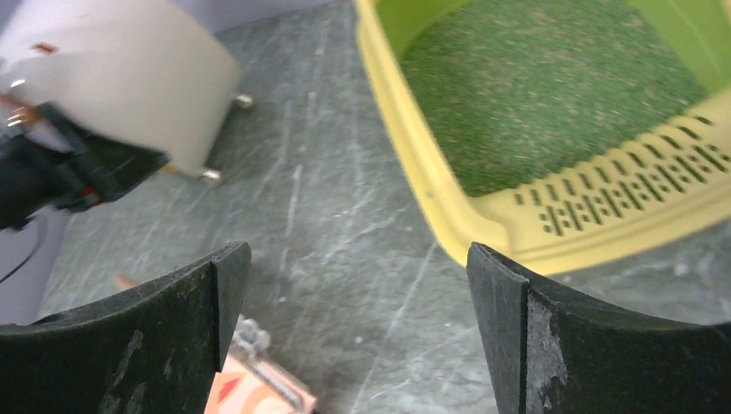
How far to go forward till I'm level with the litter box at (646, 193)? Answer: 0.088m in the pointing direction.
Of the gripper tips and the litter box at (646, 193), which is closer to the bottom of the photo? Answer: The gripper tips are nearer the bottom of the photo than the litter box at (646, 193).
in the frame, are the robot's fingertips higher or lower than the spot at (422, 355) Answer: In the frame, the robot's fingertips appear higher than the spot at (422, 355).
